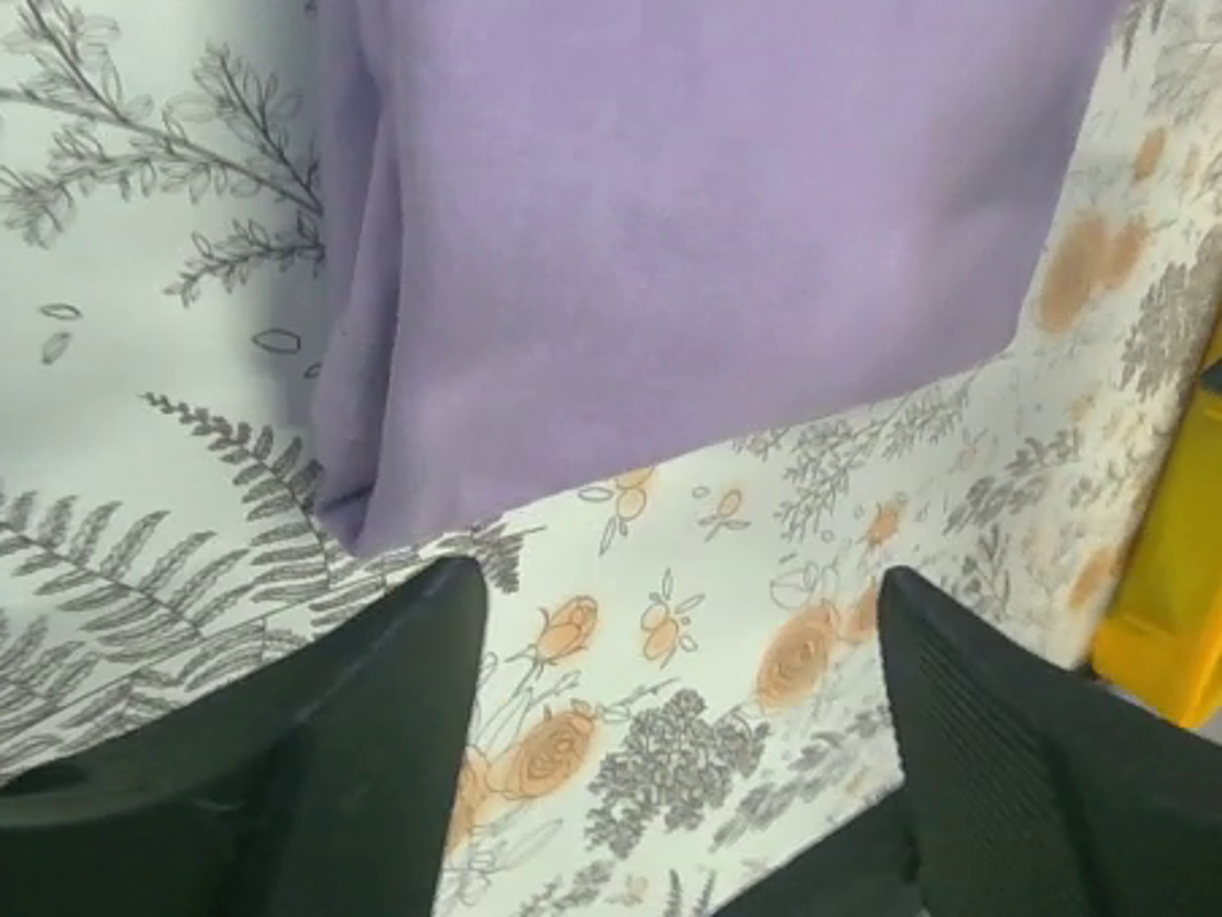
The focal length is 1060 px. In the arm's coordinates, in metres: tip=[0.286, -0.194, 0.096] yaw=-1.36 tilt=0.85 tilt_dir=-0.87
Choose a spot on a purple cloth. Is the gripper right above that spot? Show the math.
Purple cloth: at (706, 87)
Spot straight below the gripper: (456, 453)
Error right in the image ≈ 0.055 m
Error up in the image ≈ 0.054 m
Image right, in the arm's axes = (cos(yaw), sin(yaw)) = (cos(-1.36), sin(-1.36)) = (0.209, -0.978)
Image up, in the arm's axes = (-sin(yaw), cos(yaw)) = (0.978, 0.209)
Move = error right × image right + error up × image up = 0.055 × (0.209, -0.978) + 0.054 × (0.978, 0.209) = (0.064, -0.043) m
Goal = tip + move = (0.286, -0.194) + (0.064, -0.043) = (0.350, -0.237) m
Distance to move = √(0.064² + (-0.043)²) = 0.077 m
Lined up (within 0.02 m)? 0.077 ≥ 0.02, so no
